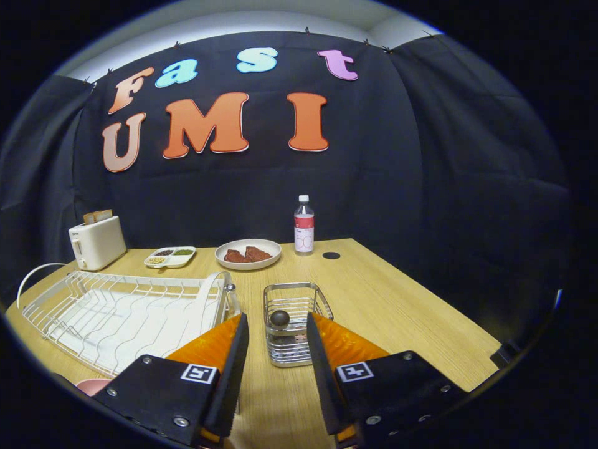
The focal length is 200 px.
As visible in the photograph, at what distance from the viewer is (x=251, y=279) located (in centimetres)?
43.6

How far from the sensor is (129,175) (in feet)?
2.084

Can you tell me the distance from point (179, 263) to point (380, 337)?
20.74 inches

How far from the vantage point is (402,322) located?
0.866 feet

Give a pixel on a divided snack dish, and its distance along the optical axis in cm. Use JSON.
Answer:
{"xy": [170, 257], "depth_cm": 51.4}

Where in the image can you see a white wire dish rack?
(121, 308)

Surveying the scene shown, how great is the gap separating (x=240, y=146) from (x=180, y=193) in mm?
312

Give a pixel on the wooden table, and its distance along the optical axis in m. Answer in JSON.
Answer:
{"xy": [407, 318], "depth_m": 0.273}

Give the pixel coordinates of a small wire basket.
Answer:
(302,295)

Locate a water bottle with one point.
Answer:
(304, 226)

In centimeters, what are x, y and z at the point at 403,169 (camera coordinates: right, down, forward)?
(49.3, -29.6, 83.8)

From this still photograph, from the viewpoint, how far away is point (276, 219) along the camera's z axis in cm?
77.0

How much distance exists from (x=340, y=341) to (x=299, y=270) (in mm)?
389

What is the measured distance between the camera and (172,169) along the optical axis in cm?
67.0

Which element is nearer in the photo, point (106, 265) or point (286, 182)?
point (106, 265)

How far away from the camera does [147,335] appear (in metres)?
0.195

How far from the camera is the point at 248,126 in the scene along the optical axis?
0.692 m

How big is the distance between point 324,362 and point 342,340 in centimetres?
2.5

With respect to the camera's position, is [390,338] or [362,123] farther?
[362,123]

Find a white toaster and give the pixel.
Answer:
(96,242)

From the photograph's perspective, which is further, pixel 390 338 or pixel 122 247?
pixel 122 247

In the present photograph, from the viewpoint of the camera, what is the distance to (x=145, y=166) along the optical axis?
2.111 ft

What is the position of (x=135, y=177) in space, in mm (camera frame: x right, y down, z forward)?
(-684, -243, 643)
